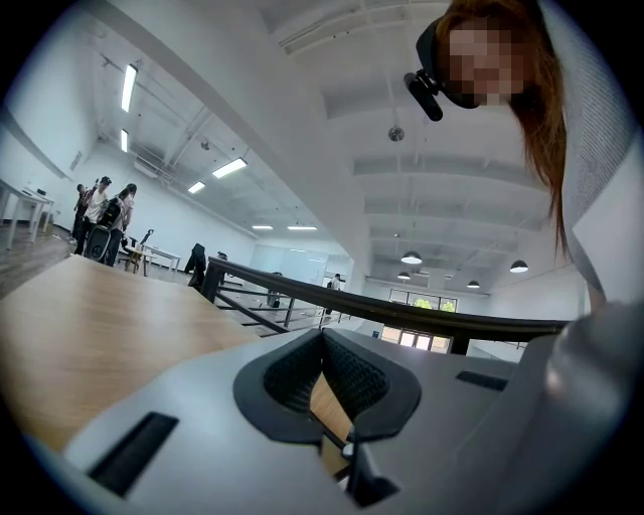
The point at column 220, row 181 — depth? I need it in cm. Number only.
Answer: 440.1
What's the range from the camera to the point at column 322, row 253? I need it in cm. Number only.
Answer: 584.0
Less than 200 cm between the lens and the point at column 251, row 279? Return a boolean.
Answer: True
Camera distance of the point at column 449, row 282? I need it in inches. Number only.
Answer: 226.7
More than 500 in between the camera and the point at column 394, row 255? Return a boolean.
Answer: False
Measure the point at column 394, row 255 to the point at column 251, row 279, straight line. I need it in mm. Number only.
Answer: 6698
